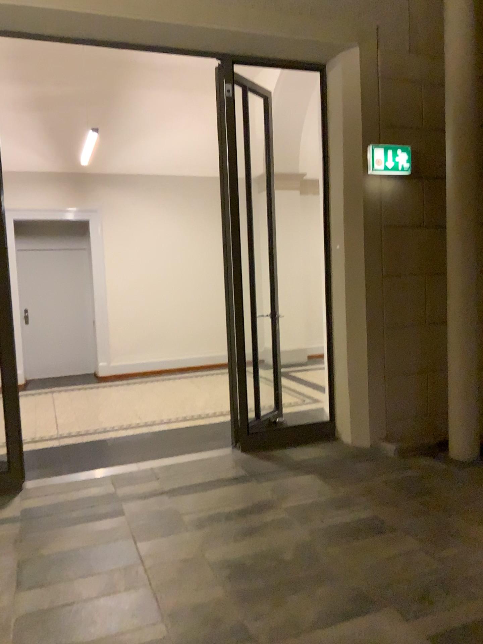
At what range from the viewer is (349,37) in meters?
4.13

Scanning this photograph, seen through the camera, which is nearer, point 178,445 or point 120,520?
point 120,520

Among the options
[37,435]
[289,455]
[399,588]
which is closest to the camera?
[399,588]

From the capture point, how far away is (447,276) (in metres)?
4.07

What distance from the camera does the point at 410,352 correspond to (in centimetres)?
444

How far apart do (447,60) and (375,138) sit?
0.72 metres

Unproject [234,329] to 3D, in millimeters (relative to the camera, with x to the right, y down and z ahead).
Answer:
(-52, 118, 4328)

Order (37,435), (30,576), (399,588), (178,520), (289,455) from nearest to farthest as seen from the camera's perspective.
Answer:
(399,588) → (30,576) → (178,520) → (289,455) → (37,435)

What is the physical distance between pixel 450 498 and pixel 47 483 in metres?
2.69

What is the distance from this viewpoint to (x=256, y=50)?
13.3 ft

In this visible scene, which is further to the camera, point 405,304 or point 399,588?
point 405,304

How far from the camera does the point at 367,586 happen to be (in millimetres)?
2416

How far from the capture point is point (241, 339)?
14.2 ft

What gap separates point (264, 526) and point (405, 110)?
333 centimetres

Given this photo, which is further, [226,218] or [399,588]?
[226,218]

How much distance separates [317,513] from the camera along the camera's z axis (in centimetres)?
316

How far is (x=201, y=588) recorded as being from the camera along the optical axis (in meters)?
2.45

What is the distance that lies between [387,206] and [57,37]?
8.87 ft

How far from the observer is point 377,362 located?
437 centimetres

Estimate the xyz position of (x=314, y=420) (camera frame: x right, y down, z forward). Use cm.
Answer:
(65, 93, 473)

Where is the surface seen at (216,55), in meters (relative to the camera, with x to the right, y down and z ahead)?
(-0.18, -1.96, 4.05)

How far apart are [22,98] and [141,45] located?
39.8 inches

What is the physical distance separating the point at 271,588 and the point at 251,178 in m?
3.32
